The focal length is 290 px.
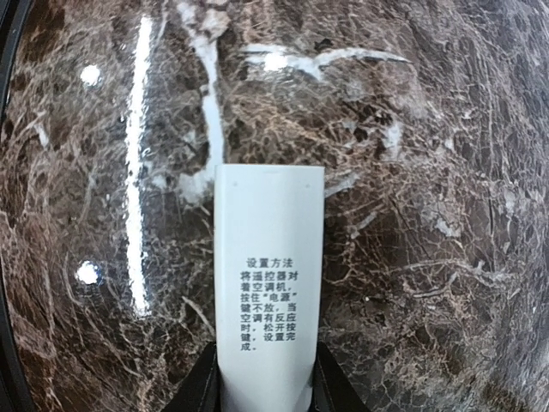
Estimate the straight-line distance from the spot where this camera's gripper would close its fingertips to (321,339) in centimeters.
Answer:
2.4

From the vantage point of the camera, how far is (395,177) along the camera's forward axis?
10.9cm

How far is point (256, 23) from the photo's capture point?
10.2 cm

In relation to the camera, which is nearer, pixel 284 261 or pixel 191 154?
pixel 284 261

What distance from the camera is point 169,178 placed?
9.9 cm

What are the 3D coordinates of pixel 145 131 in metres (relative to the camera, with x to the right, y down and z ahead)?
(-0.044, -0.027, 0.098)

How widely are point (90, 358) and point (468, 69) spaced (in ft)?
0.725

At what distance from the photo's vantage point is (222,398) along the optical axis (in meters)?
0.069

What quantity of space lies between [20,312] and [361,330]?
0.147 metres

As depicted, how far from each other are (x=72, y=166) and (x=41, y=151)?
0.058ft

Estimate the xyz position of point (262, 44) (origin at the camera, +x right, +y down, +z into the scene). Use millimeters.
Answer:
(-1, -63, 103)

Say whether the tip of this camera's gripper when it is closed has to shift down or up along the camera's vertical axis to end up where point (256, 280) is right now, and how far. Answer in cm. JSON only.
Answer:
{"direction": "up", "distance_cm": 3.3}

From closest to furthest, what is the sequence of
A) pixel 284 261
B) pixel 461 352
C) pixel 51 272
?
pixel 284 261 < pixel 51 272 < pixel 461 352

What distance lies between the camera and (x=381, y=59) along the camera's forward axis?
10.8 cm

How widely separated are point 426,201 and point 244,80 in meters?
0.088

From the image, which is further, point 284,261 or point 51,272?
point 51,272

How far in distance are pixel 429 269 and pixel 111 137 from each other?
138 millimetres

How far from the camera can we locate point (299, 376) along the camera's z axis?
74 mm

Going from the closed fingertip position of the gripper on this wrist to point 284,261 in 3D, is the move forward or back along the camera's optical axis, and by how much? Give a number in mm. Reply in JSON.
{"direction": "back", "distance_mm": 20}

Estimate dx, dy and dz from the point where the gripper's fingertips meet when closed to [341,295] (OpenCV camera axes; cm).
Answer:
(2.9, -1.8, 1.3)

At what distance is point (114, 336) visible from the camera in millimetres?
96

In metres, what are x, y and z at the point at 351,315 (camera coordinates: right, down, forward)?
(0.033, 0.043, 0.107)

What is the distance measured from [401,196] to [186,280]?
0.290 ft

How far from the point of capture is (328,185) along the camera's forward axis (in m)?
0.106

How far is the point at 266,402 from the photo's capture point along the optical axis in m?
0.074

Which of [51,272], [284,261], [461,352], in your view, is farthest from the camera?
[461,352]
